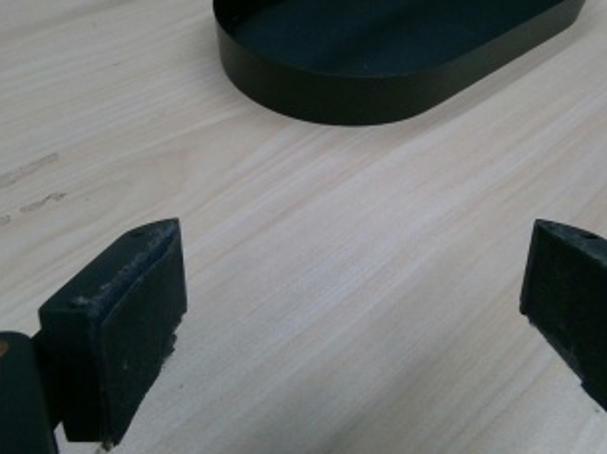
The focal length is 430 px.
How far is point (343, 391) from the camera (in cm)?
14.7
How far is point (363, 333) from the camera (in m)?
0.161
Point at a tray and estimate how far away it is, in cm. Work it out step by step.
Position in the image: (349, 50)
Edge pixels: (219, 50), (526, 50)
Size in pixels = 526 - 219 = 307 px
Actual size ≈ 19.2 cm
Distance = focal length * actual size / size in pixels = 430 * 19.2 / 307 = 26.9 cm
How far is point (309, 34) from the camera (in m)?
0.280
